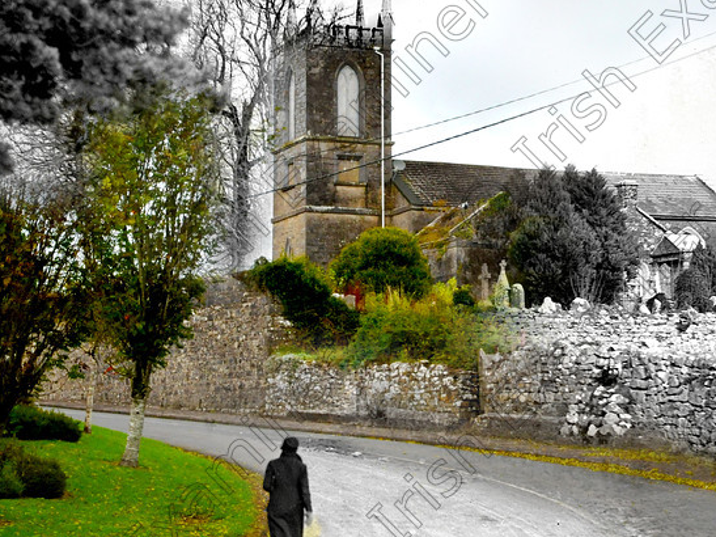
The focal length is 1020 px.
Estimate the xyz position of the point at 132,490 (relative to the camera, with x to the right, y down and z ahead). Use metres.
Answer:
(-3.12, 3.07, 13.94)

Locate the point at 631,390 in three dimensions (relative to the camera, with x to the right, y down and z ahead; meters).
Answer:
(5.39, 2.42, 20.28)

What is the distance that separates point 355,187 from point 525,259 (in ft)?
54.0

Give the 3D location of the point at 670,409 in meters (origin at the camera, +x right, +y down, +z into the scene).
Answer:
(5.89, 2.66, 19.41)

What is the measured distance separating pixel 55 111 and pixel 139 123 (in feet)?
21.8

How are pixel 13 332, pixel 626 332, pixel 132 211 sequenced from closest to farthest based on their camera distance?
1. pixel 13 332
2. pixel 132 211
3. pixel 626 332

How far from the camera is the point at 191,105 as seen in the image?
16.9m

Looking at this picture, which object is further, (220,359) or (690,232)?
(690,232)

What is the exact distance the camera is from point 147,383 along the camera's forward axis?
1679 centimetres

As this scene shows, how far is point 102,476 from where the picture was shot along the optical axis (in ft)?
48.4

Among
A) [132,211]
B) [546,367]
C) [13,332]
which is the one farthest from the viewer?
[546,367]

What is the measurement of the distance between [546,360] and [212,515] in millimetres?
11263

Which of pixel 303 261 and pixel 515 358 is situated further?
pixel 303 261

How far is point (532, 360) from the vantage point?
22.5 m

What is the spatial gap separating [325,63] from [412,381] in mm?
25046

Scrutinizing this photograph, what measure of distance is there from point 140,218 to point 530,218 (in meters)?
18.8

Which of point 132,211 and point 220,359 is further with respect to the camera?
point 220,359

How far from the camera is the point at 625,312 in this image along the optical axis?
27.0 metres

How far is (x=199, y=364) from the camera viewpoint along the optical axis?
33.3 metres

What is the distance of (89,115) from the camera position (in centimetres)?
1166

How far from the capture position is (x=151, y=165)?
54.8 feet

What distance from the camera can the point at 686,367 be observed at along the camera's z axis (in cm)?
1915

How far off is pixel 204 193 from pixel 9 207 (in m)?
6.61
